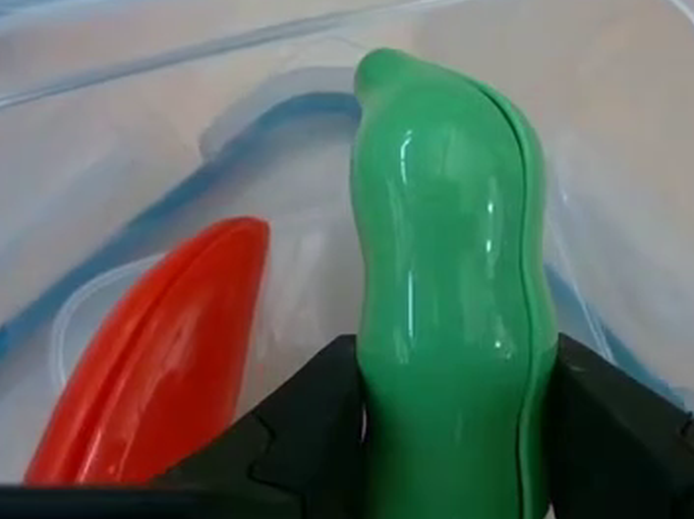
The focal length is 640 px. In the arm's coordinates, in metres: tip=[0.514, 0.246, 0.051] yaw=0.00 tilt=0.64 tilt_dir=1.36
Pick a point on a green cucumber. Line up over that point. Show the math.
Green cucumber: pixel (449, 266)
Where the gripper would land: (450, 363)
Gap right in the picture ≈ -0.008 m
Gap up in the picture ≈ 0.009 m
Picture right, in the arm's axes = (cos(yaw), sin(yaw)) = (cos(0.00), sin(0.00)) = (1.000, 0.000)
Picture up, in the arm's axes = (-sin(yaw), cos(yaw)) = (0.000, 1.000)
Move = gap right · picture right + gap up · picture up = -0.008 · (1.000, 0.000) + 0.009 · (0.000, 1.000) = (-0.008, 0.009) m
Goal = tip + move = (0.514, 0.246) + (-0.008, 0.009) = (0.506, 0.255) m
Distance to move = √((-0.008)² + 0.009²) = 0.012 m
Lined up to begin with (within 0.02 m)? 0.012 < 0.02, so yes
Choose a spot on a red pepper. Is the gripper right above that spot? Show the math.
Red pepper: pixel (150, 374)
Where the gripper would land: (450, 363)
Gap right in the picture ≈ -0.050 m
Gap up in the picture ≈ -0.003 m
Picture right, in the arm's axes = (cos(yaw), sin(yaw)) = (cos(0.00), sin(0.00)) = (1.000, 0.000)
Picture up, in the arm's axes = (-sin(yaw), cos(yaw)) = (0.000, 1.000)
Move = gap right · picture right + gap up · picture up = -0.050 · (1.000, 0.000) + (-0.003) · (0.000, 1.000) = (-0.050, -0.003) m
Goal = tip + move = (0.514, 0.246) + (-0.050, -0.003) = (0.464, 0.243) m
Distance to move = √((-0.050)² + (-0.003)²) = 0.050 m
Lined up (within 0.02 m)? 0.050 ≥ 0.02, so no
